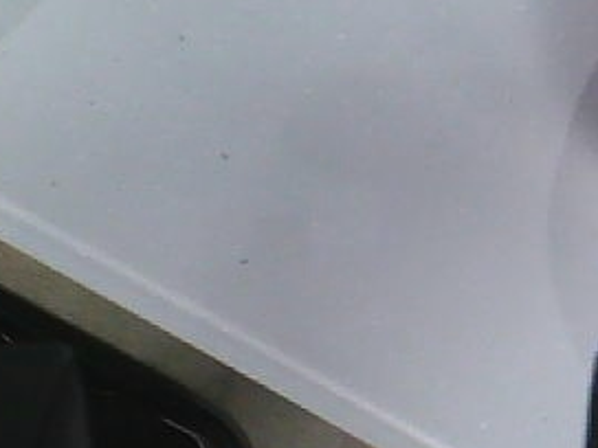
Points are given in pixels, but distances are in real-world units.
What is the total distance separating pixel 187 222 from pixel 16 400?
191 millimetres

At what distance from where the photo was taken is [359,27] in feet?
0.96

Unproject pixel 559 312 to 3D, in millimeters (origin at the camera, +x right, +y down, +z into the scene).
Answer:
(69, 23, 285)

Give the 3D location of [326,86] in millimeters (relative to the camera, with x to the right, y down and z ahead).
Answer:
(7, -38, 292)

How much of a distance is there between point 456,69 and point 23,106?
0.12m

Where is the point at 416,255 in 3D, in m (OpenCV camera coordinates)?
(0.031, 0.008, 0.287)

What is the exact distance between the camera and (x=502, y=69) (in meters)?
0.29

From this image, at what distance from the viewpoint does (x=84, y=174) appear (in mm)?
289

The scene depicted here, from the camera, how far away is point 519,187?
0.29 metres

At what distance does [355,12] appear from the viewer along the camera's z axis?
0.29 m

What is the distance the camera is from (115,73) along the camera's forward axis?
29.2 centimetres

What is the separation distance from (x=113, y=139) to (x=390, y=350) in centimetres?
9.3

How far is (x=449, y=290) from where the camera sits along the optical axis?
28.6 centimetres

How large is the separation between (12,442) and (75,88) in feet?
0.69

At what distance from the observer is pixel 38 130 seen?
29.0cm

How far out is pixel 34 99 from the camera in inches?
11.47

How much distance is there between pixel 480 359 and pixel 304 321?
0.154ft

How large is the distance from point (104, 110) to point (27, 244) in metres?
0.04
